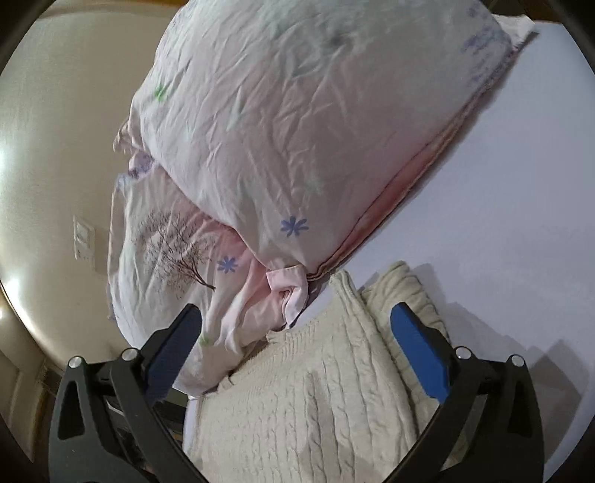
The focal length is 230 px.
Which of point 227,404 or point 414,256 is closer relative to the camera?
point 414,256

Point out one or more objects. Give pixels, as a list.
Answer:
- cream cable-knit sweater [316, 401]
- pale lavender bed sheet [502, 207]

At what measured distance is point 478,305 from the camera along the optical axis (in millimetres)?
91

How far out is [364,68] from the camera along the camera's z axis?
12.3cm

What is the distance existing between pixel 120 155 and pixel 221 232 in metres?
0.293

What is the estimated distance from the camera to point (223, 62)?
0.133 m

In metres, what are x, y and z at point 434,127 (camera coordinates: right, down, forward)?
(0.121, -0.102, 0.152)

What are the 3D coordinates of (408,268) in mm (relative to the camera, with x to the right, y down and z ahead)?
(83, 18, 152)

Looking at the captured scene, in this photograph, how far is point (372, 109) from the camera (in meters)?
0.143

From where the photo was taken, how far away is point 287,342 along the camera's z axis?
0.796 ft

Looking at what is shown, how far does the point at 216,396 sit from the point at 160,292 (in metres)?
0.258

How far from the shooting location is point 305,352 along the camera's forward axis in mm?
206

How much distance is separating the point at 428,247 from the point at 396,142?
0.088m

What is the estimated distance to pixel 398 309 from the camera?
10.0 centimetres

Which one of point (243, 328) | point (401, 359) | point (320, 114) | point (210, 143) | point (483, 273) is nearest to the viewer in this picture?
point (483, 273)

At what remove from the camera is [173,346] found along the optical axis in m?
0.075

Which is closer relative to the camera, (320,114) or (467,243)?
(467,243)

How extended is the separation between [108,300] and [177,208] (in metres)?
0.529
